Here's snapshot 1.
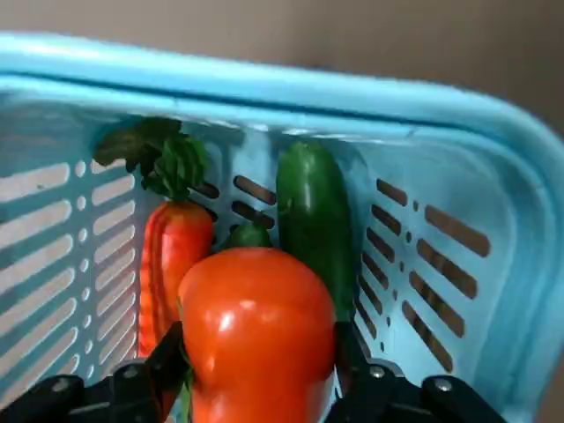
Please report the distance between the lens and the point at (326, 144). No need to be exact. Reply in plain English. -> The camera sees the point at (326, 144) at a depth of 214 mm.
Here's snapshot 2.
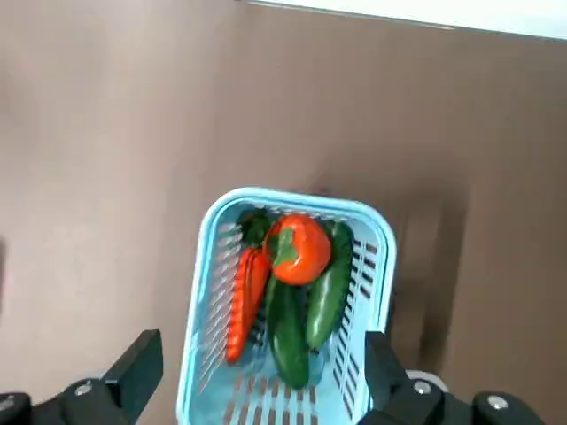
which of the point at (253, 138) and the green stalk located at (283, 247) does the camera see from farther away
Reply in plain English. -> Of the point at (253, 138) and the green stalk located at (283, 247), the more distant from the viewpoint is the point at (253, 138).
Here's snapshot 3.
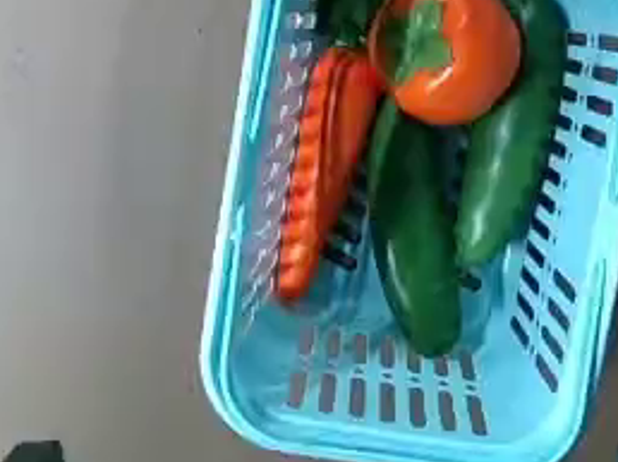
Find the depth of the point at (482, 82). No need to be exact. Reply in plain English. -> The depth at the point at (482, 82) is 507 mm.
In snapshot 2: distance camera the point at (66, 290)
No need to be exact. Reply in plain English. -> The estimated depth of the point at (66, 290) from the camera is 508 mm.
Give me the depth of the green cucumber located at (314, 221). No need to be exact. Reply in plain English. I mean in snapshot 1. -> The distance between the camera and the green cucumber located at (314, 221) comes out to 205 mm.
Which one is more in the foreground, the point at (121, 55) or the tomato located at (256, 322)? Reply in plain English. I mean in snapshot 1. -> Weighing the point at (121, 55) against the tomato located at (256, 322) for camera distance, the nearer is the point at (121, 55).
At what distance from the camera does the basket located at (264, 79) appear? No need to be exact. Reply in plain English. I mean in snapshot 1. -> In camera coordinates, the basket located at (264, 79) has a depth of 77 mm.
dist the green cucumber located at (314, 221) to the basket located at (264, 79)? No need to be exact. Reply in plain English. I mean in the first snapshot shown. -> The straight-line distance between the green cucumber located at (314, 221) and the basket located at (264, 79) is 134 mm.
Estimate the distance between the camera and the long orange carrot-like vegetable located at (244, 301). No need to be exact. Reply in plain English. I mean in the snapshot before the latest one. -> The long orange carrot-like vegetable located at (244, 301) has a depth from the camera of 466 mm.
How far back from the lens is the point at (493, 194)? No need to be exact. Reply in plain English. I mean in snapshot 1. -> The point at (493, 194) is at a depth of 107 mm.
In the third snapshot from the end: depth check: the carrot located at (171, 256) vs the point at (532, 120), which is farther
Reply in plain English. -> Looking at the carrot located at (171, 256) and the point at (532, 120), the one further back is the carrot located at (171, 256).
